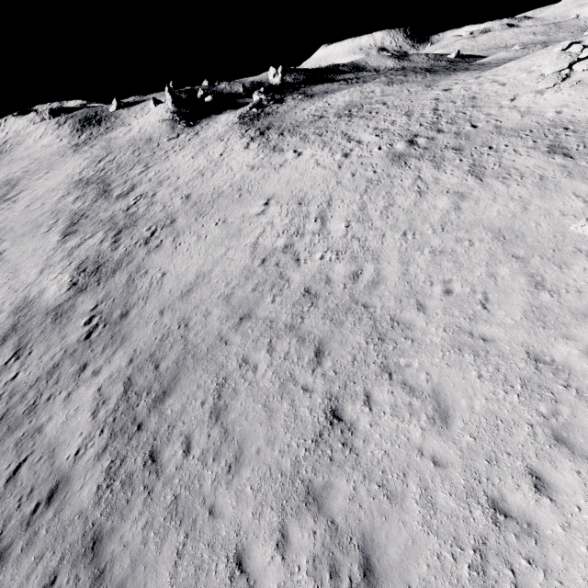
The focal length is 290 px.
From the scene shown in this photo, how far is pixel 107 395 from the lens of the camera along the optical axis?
11305mm

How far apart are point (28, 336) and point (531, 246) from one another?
2360 centimetres

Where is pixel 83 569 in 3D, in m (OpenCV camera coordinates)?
(-5.20, 6.79, 7.25)

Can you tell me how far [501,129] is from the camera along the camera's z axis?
1802 cm

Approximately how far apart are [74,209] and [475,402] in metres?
34.9

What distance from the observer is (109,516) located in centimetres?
806

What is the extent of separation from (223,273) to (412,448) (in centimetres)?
1176

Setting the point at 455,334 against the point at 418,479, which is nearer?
the point at 418,479

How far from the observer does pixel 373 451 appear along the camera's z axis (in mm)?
7840

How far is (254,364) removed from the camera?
1102cm

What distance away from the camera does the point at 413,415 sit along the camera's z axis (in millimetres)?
8219

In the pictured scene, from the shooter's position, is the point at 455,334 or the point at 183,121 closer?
the point at 455,334

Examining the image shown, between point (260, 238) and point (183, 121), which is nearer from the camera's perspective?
point (260, 238)

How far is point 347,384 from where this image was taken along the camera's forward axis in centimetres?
951

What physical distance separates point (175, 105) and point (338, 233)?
4787cm

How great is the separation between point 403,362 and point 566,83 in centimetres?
2215

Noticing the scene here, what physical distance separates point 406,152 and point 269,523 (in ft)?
69.8

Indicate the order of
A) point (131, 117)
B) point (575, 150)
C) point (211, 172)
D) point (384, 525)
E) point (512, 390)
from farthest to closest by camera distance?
point (131, 117), point (211, 172), point (575, 150), point (512, 390), point (384, 525)

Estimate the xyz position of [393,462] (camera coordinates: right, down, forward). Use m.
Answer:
(2.55, 4.31, 7.52)

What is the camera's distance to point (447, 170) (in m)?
16.8

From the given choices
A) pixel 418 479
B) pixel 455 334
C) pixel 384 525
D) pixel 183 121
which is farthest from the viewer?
pixel 183 121

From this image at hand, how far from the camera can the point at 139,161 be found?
37031 mm

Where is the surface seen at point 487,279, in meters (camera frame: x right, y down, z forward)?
(7.08, -0.52, 10.76)
